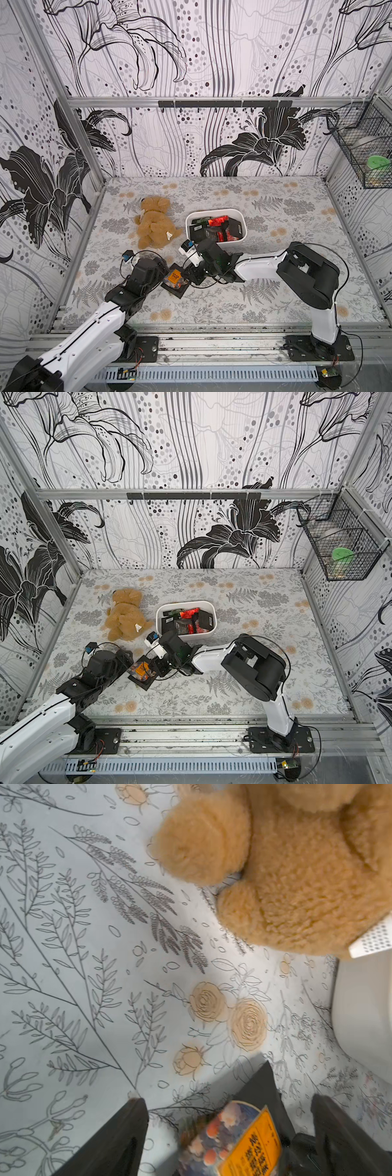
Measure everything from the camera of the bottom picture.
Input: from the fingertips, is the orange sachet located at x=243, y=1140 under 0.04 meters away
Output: no
